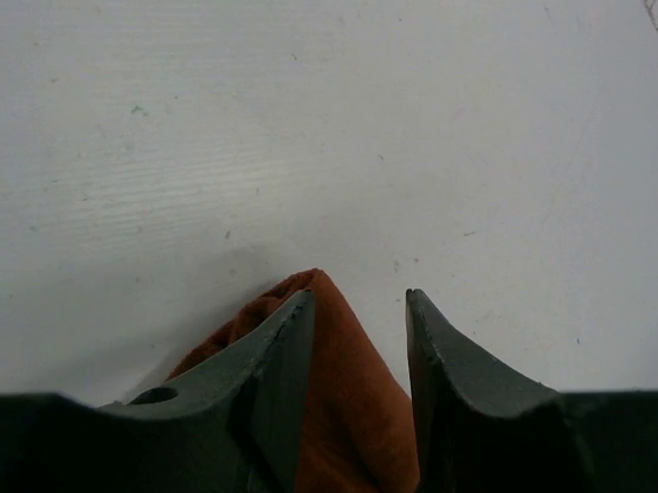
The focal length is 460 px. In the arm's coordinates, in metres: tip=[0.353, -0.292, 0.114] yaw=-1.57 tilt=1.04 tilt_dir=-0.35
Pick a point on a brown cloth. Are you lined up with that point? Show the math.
Brown cloth: at (359, 434)
Where the gripper would land if lowered straight down: (264, 285)
Gap right in the image ≈ 0.038 m
Gap up in the image ≈ -0.071 m
Image right, in the arm's axes = (cos(yaw), sin(yaw)) = (cos(-1.57), sin(-1.57)) = (0.001, -1.000)
Image up, in the arm's axes = (-sin(yaw), cos(yaw)) = (1.000, 0.001)
Move = gap right · image right + gap up · image up = 0.038 · (0.001, -1.000) + (-0.071) · (1.000, 0.001) = (-0.071, -0.038) m
Target = tip + move = (0.353, -0.292) + (-0.071, -0.038) = (0.282, -0.330) m
Distance to move = √((-0.071)² + (-0.038)²) = 0.081 m
Lined up (within 0.02 m)? 0.081 ≥ 0.02, so no
